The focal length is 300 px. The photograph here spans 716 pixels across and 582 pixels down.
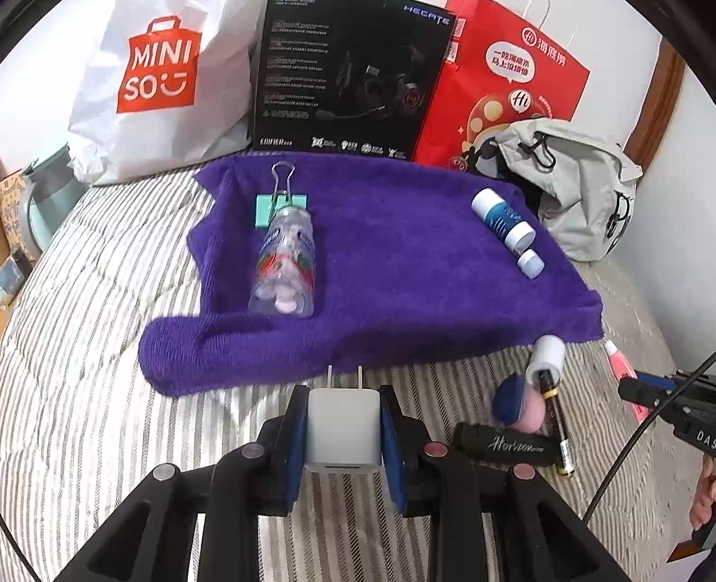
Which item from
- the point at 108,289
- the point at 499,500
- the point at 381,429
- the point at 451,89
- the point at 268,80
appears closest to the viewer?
the point at 499,500

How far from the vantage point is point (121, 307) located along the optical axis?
0.164 m

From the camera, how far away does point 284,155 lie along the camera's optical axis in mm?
263

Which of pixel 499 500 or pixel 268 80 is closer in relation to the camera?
pixel 499 500

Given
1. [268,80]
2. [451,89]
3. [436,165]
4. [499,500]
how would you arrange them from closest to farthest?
1. [499,500]
2. [268,80]
3. [451,89]
4. [436,165]

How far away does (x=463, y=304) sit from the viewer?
0.224 meters

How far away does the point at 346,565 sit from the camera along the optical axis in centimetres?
9.7

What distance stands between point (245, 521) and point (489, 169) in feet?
1.477

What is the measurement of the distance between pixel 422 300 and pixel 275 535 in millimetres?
180

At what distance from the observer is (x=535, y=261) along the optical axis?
0.858 feet

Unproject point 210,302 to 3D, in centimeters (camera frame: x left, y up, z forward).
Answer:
(7.6, -0.5, 14.1)

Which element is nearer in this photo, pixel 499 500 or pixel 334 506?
pixel 499 500

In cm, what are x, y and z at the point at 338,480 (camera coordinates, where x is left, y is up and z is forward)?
(0.9, -9.6, 12.8)

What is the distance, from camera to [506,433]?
15.1 centimetres

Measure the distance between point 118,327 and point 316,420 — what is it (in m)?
0.163

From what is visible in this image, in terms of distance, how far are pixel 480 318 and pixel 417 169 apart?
0.659ft

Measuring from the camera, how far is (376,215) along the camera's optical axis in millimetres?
276

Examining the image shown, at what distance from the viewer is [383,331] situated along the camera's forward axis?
15.2cm

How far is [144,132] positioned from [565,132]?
466 mm

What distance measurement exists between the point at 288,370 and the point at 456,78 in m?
0.365

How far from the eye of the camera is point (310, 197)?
0.272 m

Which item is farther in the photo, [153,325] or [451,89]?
[451,89]

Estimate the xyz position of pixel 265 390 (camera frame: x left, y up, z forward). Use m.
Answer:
(0.052, -0.055, 0.153)
